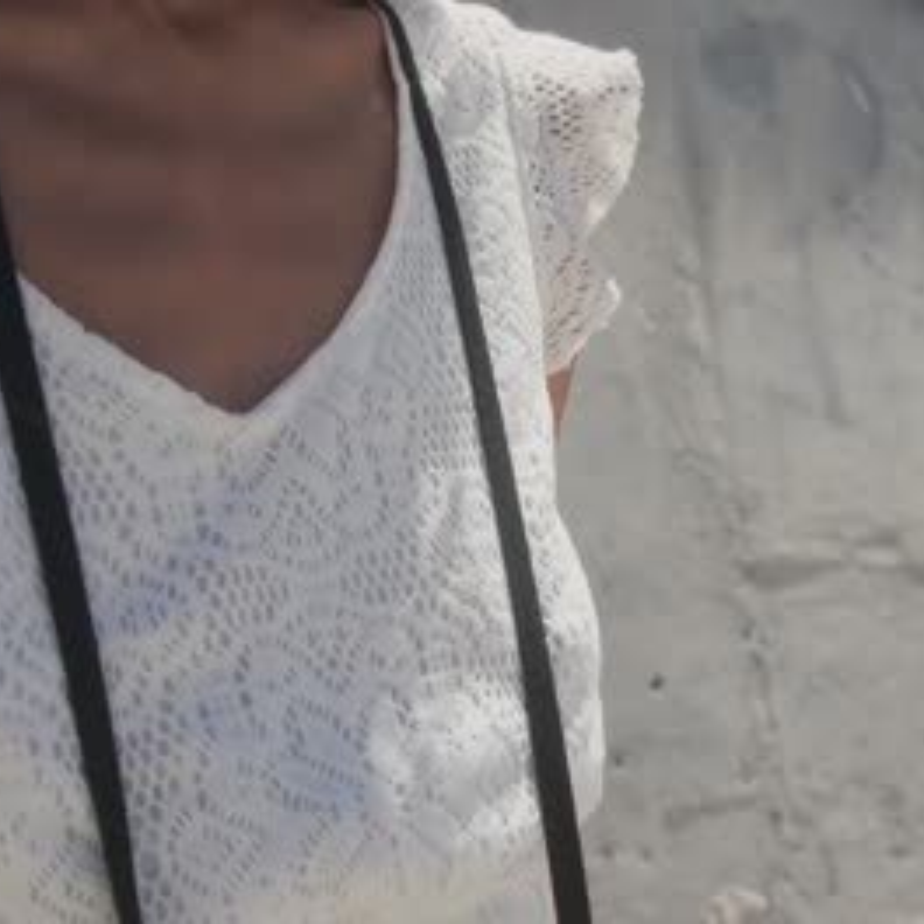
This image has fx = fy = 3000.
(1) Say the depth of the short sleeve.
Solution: 1.220 metres
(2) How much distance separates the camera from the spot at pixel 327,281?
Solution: 1.087 metres
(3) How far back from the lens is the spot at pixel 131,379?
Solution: 1.008 metres
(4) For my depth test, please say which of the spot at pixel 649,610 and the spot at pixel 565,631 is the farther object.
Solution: The spot at pixel 649,610
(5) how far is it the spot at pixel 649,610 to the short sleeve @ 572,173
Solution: 0.432 metres
